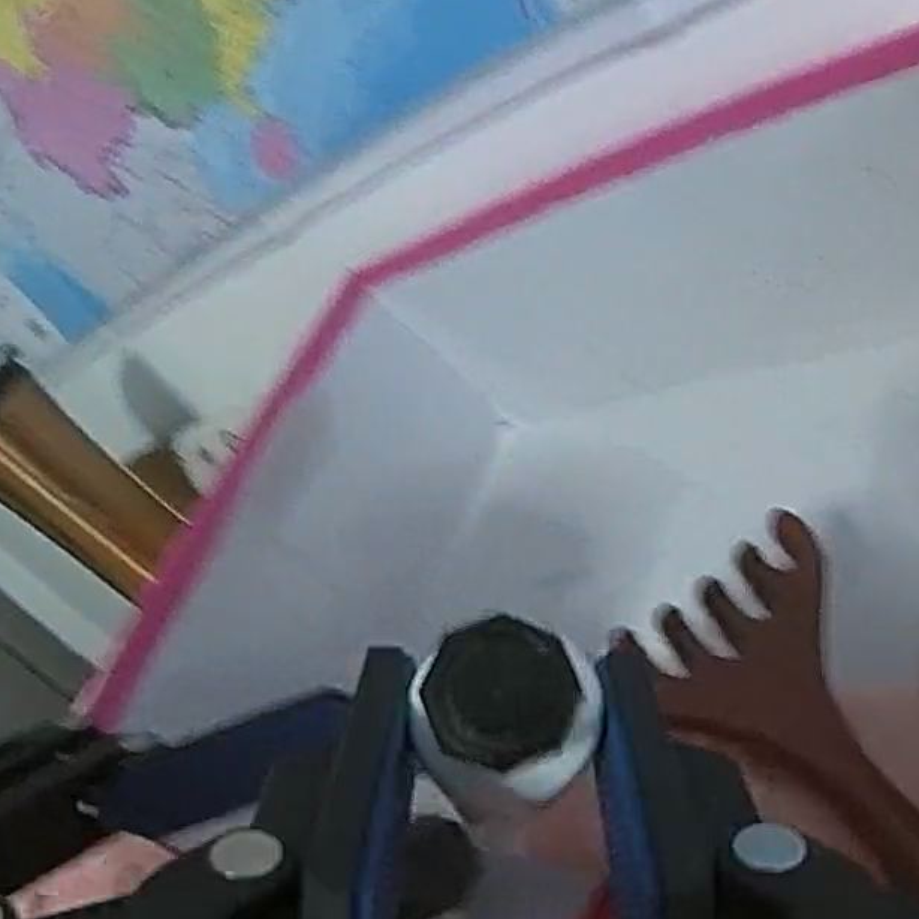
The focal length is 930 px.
i need to know: does the brown comb go farther from the camera or closer to the camera when it's moved to the black cap at (500, 692)?
Closer
In the camera view, which way is the black cap at (500, 692) from the brown comb: left or right?
Left
Compared with 8 millimeters, is the black cap at (500, 692) wider?
Yes
